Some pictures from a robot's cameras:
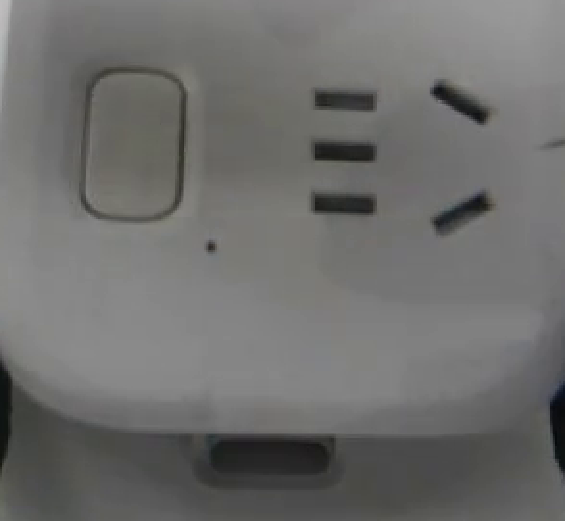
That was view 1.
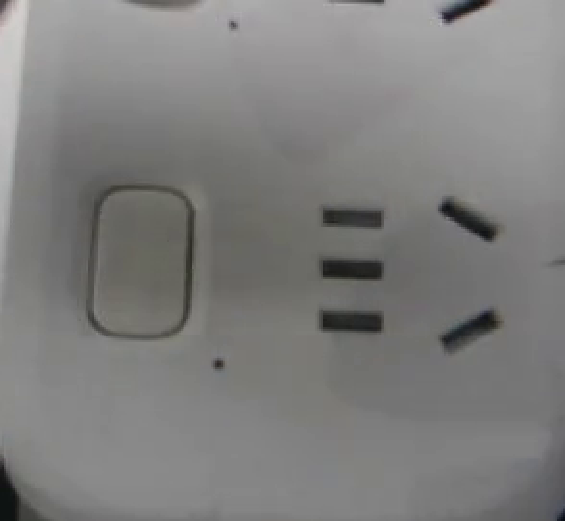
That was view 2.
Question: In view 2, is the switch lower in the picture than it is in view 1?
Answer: Yes

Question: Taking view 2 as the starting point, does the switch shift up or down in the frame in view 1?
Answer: Up

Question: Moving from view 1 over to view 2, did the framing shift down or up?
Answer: Up

